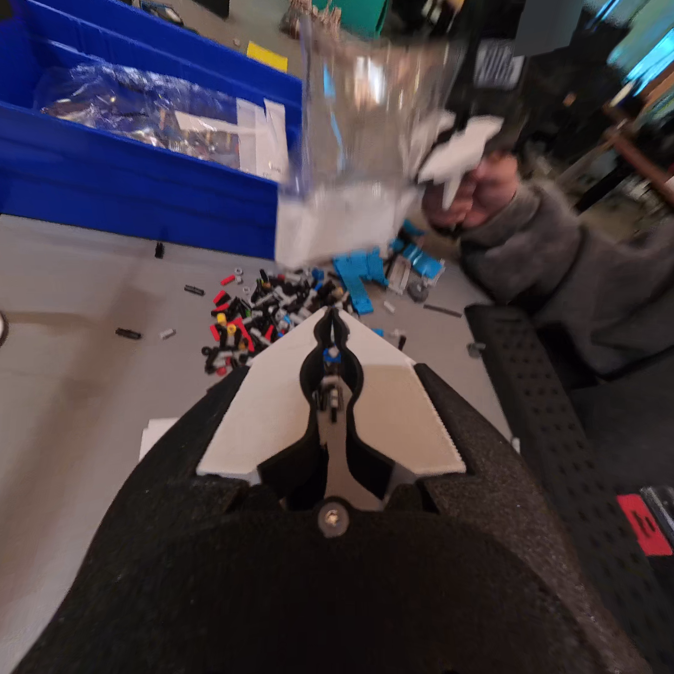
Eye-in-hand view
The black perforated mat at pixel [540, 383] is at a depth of 35.9 cm.
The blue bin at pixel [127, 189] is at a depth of 22.5 cm.
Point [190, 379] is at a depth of 23.0 cm.
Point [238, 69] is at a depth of 31.8 cm.
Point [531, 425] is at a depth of 32.2 cm.
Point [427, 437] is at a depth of 7.1 cm.
